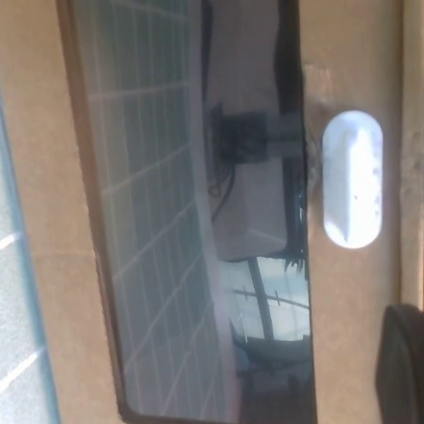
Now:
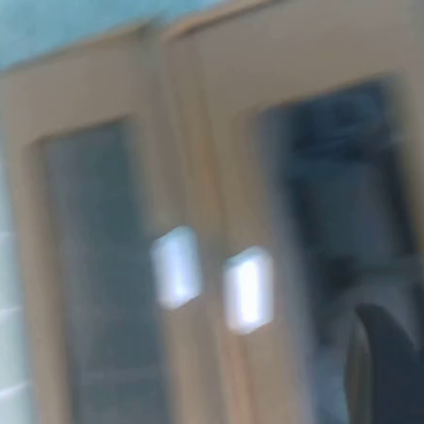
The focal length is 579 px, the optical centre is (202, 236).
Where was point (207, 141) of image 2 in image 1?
out of view
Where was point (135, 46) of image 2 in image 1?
out of view
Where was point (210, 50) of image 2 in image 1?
out of view
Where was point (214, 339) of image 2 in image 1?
hidden
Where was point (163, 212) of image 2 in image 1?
[333, 76]
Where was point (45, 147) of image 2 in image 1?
out of view
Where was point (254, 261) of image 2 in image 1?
out of view
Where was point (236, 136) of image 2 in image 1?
out of view
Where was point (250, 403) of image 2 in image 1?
out of view
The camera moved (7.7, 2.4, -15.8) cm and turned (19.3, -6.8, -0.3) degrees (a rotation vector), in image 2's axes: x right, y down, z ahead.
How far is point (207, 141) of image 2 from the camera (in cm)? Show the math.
In image 1: out of view, so can't triangulate
Estimated depth ≈ 30.9 cm
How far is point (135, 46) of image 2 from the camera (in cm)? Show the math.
In image 1: out of view, so can't triangulate
Estimated depth ≈ 31.6 cm
